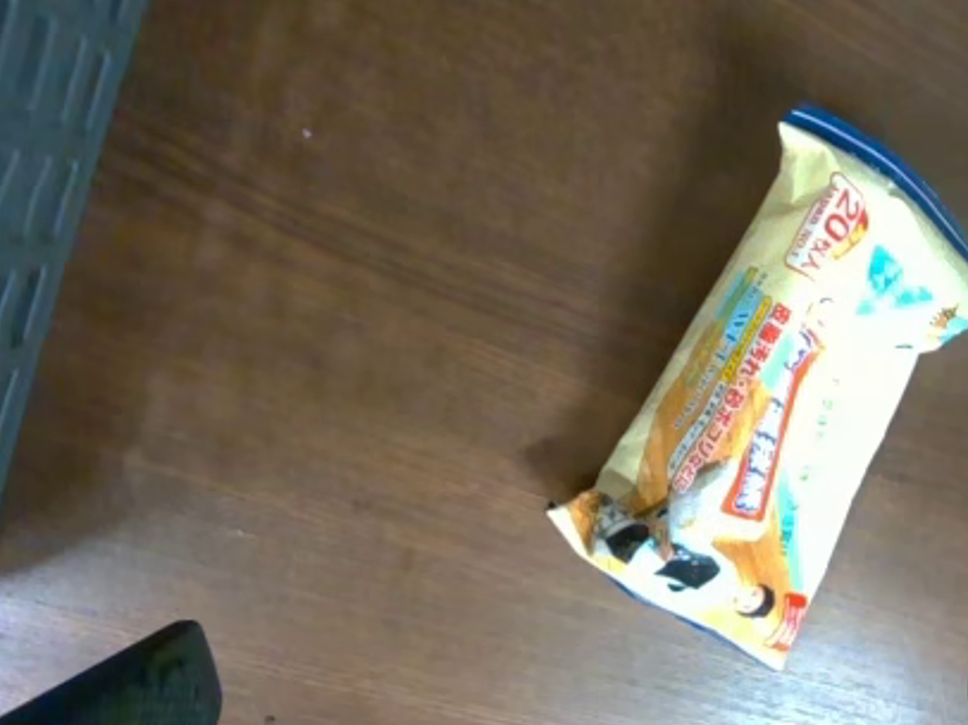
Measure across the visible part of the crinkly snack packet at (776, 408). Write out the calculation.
Real size ≈ 20.0 cm
Endpoints: (653, 604), (922, 179)
Size in the image = √((922 − 653)² + (604 − 179)²) = 503 px
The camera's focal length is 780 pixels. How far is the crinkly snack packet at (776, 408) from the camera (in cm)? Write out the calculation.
Depth = focal length × real size / size in the image = 780 × 20.0 / 503 = 31.0 cm
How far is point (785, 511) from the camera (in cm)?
33.3
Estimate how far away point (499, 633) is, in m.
0.35
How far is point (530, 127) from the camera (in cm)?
31.6
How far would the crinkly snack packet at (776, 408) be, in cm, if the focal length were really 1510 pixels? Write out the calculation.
Depth = focal length × real size / size in the image = 1510 × 20.0 / 503 = 60.0 cm
